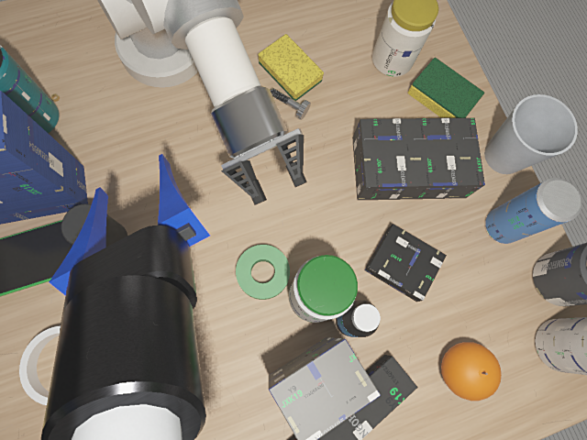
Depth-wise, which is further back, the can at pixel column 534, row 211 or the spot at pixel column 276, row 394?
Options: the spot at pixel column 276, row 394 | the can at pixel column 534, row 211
the can at pixel column 534, row 211
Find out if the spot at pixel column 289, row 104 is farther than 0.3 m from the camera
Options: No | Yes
Yes
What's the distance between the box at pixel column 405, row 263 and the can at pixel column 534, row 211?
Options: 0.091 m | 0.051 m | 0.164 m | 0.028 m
0.164 m
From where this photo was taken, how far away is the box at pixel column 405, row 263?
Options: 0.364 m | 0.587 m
0.587 m
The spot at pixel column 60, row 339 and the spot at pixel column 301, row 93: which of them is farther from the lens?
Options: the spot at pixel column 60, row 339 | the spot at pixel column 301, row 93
the spot at pixel column 301, row 93
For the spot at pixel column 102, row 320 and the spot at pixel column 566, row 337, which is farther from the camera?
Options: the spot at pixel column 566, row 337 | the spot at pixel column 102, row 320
the spot at pixel column 566, row 337
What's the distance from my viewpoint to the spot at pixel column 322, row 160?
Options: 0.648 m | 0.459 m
0.648 m
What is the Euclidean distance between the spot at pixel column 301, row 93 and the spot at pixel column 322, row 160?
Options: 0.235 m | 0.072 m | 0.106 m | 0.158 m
0.106 m
